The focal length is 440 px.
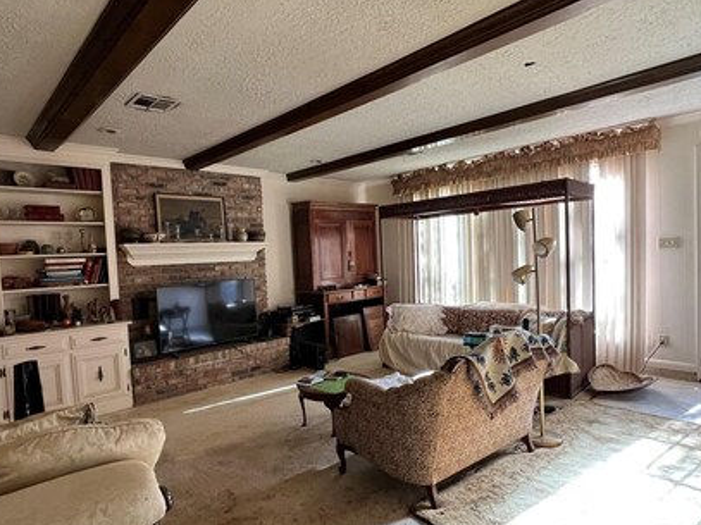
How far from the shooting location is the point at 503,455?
3012 mm

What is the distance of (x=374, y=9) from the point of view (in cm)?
220

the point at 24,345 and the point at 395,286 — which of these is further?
the point at 395,286

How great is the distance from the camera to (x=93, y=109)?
286cm

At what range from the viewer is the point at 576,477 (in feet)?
8.80

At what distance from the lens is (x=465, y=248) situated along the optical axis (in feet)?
19.8

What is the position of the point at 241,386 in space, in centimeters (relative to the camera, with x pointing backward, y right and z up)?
(-486, -127, -144)

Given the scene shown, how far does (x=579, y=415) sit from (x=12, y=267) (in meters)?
5.29

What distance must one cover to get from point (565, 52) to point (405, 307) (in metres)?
3.25

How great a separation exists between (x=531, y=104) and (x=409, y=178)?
9.49 ft

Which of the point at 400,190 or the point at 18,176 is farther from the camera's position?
the point at 400,190

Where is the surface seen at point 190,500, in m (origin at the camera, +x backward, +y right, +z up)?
(-2.49, -0.98, -1.44)

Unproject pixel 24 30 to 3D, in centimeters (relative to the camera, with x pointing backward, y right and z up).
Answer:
(-210, -163, 115)

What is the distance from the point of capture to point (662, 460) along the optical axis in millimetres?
2884

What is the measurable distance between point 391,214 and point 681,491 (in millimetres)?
3606

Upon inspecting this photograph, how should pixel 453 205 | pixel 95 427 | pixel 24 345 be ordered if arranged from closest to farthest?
pixel 95 427 → pixel 24 345 → pixel 453 205

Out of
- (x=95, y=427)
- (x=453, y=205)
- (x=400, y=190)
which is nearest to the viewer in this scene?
(x=95, y=427)

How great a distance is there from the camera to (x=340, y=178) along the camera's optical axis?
22.6 ft

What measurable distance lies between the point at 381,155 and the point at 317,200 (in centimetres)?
172

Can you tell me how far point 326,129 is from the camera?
4.17 m

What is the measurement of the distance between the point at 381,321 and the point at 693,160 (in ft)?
13.1

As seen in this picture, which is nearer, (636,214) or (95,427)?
(95,427)

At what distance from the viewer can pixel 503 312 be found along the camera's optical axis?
4.79m
